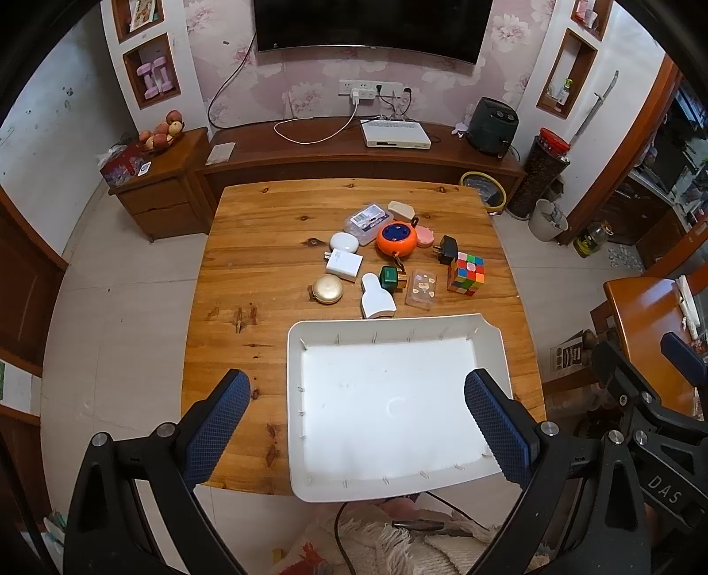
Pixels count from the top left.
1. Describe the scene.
A wooden table in a home holds a cluster of small items behind an empty white tray. Two dark gripper arms reach in from the bottom corners. Behind the table are a long wooden bench and a wall-mounted TV.
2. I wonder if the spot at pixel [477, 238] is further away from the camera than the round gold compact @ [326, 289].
Yes
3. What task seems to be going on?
Apparently moving small items into a tray.
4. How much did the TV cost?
The photo can't show what the TV cost.
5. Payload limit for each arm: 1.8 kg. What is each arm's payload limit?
1.8 kg.
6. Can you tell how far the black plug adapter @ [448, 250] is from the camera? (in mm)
511 mm
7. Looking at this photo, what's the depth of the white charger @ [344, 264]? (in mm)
474 mm
